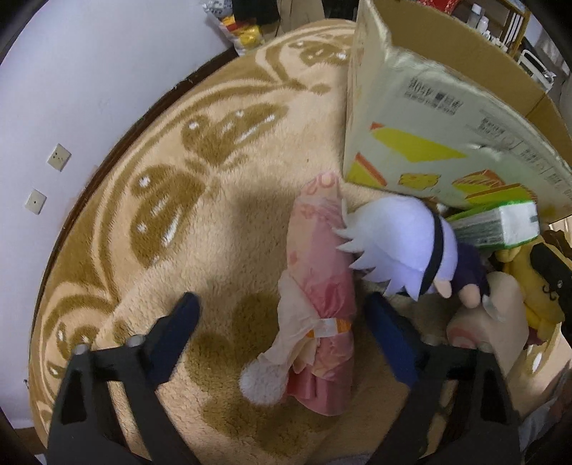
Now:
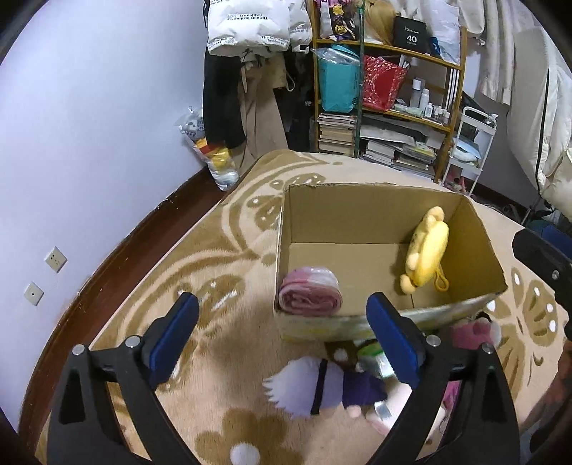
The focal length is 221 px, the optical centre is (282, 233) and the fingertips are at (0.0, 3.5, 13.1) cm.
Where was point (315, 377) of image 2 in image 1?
[429, 223]
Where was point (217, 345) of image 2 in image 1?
[239, 180]
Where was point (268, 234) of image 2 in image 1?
[319, 67]
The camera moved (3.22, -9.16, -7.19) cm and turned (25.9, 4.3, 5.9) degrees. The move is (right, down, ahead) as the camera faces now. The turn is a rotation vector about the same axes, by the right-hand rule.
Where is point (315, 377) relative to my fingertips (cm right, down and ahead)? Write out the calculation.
Match in image 1: (429, 223)
Lens distortion: significant, but it mostly cancels in the depth
Without the rotation = (429, 223) rotated by (-25.9, -4.3, -5.9) degrees = (418, 311)
Disparity in x = 418 − 315 = 103 px
Pixels from centre = 418 − 282 = 136 px
Depth = (focal length × move right − pixels from centre × move ahead) / disparity = (221 × 3.22 − 136 × (-7.19)) / 103 = (711.62 − (-977.84)) / 103 = 1689.46 / 103 = 16.4 cm
Right of the camera ≈ 2.9 cm
Down from the camera ≈ 12.8 cm
From the fingertips = (right, down, depth) − fingertips = (2.9, 12.8, 16.4) − (0.0, 3.5, 13.1) = (2.9, 9.3, 3.3) cm
Between the fingers? no
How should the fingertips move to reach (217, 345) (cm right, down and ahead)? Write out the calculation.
Match in image 1: (239, 180)
Lens distortion: too large to triangulate
Depth by eye ≈ 22.4 cm
Right of the camera ≈ -7.5 cm
Down from the camera ≈ 12.9 cm
From the fingertips = (right, down, depth) − fingertips = (-7.5, 12.9, 22.4) − (0.0, 3.5, 13.1) = (-7.5, 9.4, 9.3) cm
Between the fingers? no
